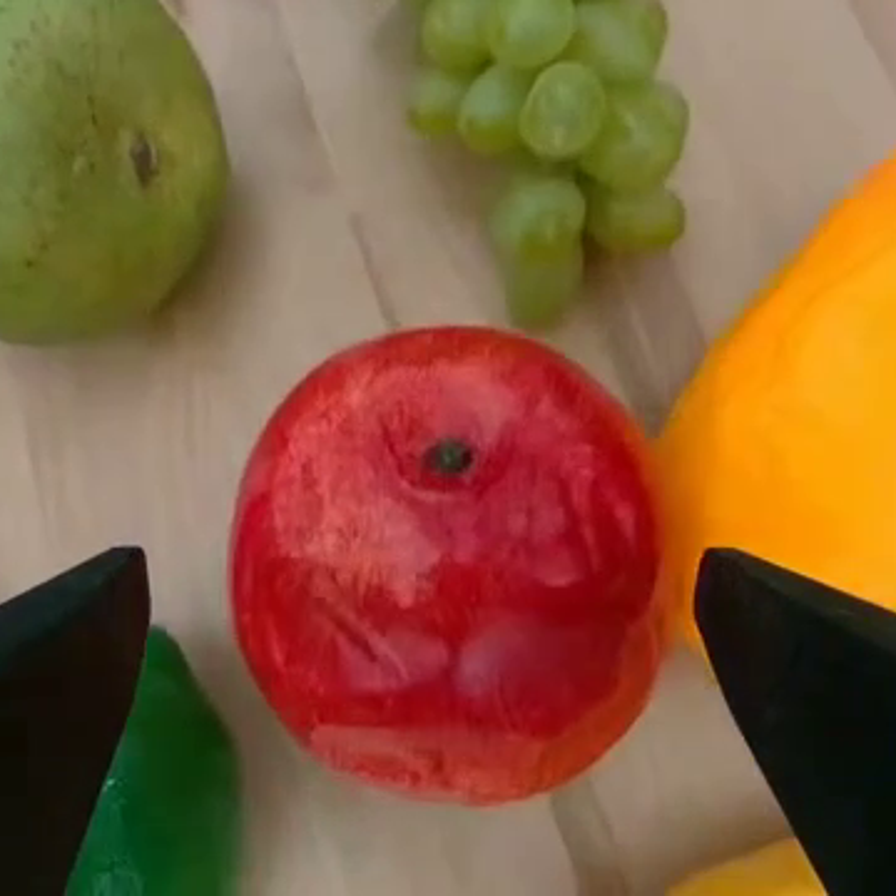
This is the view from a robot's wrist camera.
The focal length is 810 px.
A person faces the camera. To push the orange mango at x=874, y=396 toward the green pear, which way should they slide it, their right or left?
right

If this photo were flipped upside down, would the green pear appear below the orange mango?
yes

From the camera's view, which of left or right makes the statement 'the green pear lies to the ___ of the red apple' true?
left

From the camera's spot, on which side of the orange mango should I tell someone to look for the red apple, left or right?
left

